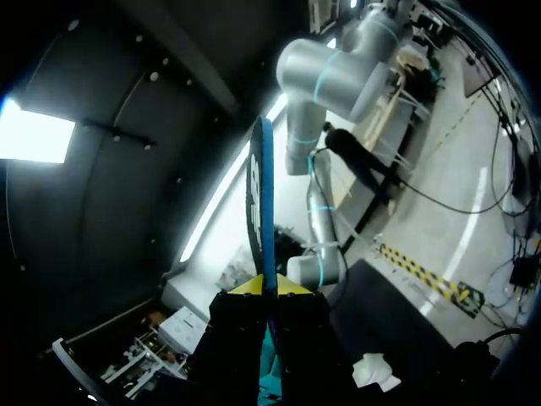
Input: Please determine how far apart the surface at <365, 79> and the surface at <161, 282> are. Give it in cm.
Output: Close to 423.8 centimeters.
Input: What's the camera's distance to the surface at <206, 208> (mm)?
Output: 2914 millimeters.
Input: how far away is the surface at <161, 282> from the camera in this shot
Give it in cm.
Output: 307.2 centimeters or so.
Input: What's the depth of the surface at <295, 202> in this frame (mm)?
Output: 3068 millimeters, roughly.
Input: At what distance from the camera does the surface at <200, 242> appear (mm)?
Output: Close to 3600 millimeters.
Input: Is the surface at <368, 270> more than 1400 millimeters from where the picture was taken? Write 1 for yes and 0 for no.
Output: 0
